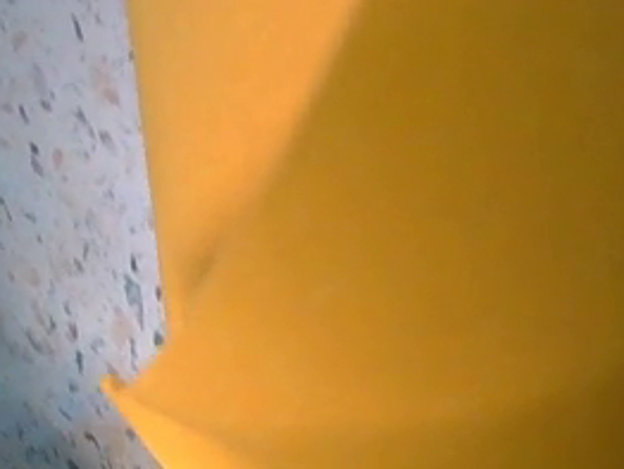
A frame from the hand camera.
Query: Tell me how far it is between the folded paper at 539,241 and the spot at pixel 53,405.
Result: Looks like 81mm.
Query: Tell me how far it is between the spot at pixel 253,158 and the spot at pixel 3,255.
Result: Looks like 54mm.
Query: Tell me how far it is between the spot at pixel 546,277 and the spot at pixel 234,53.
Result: Looks like 35mm.
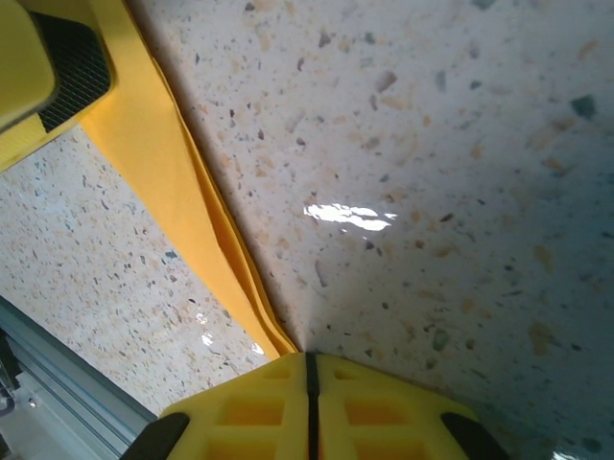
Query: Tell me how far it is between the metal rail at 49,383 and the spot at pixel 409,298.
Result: Looks like 331mm.
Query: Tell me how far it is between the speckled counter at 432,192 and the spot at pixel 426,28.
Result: Looks like 24mm.
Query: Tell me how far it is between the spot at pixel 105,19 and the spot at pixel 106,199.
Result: Looks like 58mm.
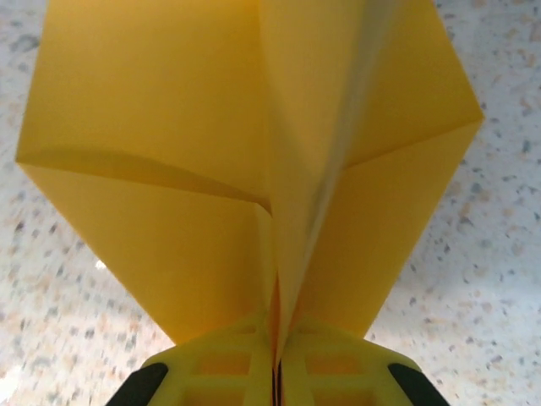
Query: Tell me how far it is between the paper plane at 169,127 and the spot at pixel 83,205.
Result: Looks like 29mm.
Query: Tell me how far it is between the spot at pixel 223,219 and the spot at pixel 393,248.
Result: Looks like 46mm.
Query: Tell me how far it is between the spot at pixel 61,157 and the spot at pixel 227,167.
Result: Looks like 40mm.
